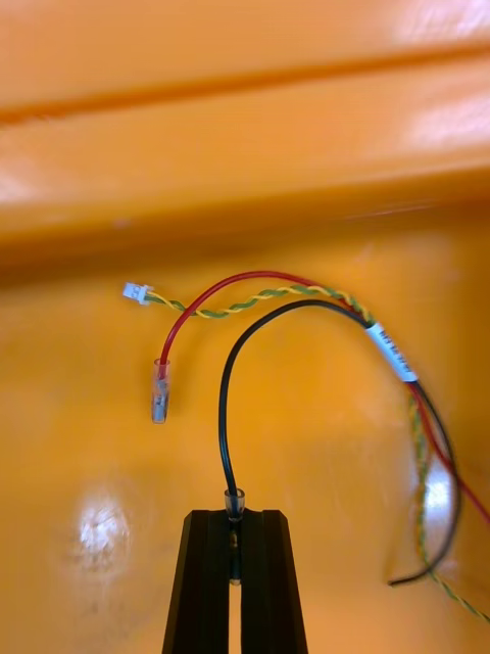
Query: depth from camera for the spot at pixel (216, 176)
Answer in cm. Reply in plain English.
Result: Measured from the camera, the spot at pixel (216, 176) is 6.1 cm away.
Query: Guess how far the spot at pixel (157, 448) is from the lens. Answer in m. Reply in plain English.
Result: From the viewpoint of this photo, the spot at pixel (157, 448) is 0.141 m away.
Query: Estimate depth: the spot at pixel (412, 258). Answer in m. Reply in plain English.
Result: The distance between the lens and the spot at pixel (412, 258) is 0.128 m.
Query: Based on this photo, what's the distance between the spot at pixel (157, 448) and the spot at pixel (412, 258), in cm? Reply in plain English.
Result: Measured point to point, the spot at pixel (157, 448) and the spot at pixel (412, 258) are 10.6 cm apart.
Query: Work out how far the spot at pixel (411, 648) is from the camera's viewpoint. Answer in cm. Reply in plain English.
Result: In this image, the depth of the spot at pixel (411, 648) is roughly 16.4 cm.
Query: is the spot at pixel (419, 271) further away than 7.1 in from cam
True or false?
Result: False.
